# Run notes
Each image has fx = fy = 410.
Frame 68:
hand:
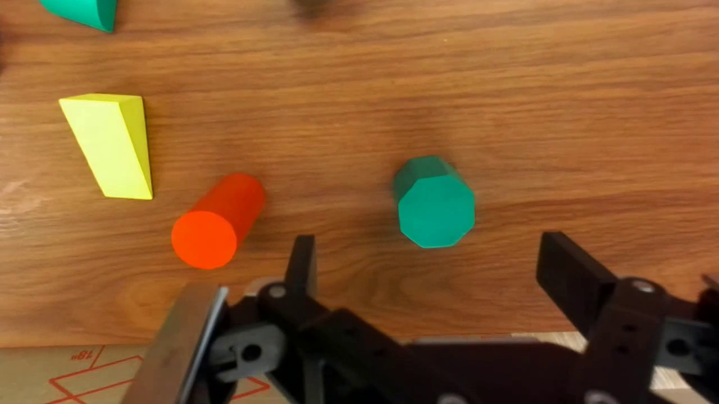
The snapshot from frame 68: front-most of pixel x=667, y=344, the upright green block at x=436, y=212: Pixel x=667, y=344.
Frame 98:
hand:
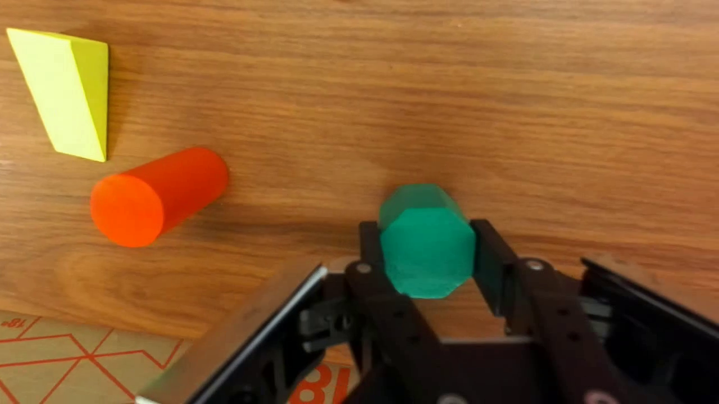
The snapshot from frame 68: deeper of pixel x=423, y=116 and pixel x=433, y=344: Pixel x=423, y=116.
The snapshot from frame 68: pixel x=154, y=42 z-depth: 9.0 inches.
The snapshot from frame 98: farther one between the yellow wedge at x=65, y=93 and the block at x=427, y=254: The yellow wedge.
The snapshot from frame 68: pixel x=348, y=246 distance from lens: 10.6 inches.
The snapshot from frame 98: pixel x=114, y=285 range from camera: 10.3 inches.
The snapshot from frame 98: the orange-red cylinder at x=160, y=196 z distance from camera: 6.5 inches.
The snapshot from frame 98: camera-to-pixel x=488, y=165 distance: 8.2 inches.
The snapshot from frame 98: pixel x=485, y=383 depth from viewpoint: 3.3 inches.
